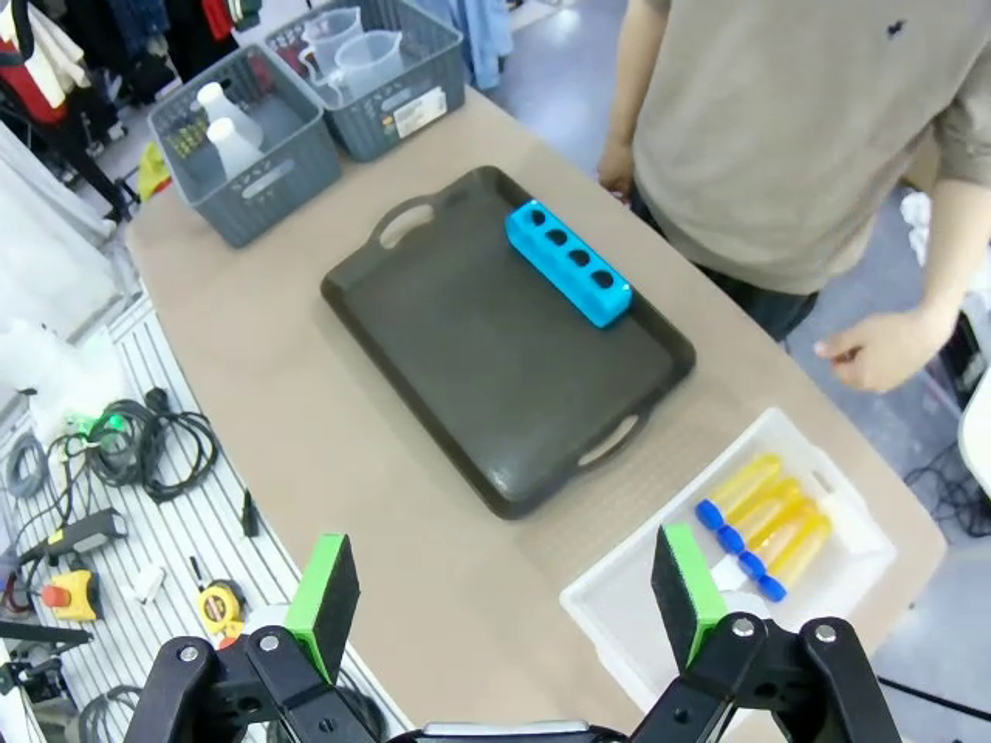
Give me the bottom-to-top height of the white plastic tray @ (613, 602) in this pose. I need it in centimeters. 6.8 cm.
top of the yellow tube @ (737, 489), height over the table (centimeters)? 3.1 cm.
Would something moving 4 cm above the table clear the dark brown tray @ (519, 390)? Yes.
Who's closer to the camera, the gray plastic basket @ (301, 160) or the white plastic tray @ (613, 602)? The white plastic tray.
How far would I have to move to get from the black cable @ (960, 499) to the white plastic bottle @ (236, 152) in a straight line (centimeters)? 205.4 cm.
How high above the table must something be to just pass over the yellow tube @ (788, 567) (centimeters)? 3.3 cm.
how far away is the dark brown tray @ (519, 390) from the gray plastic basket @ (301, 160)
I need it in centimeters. 43.5 cm.
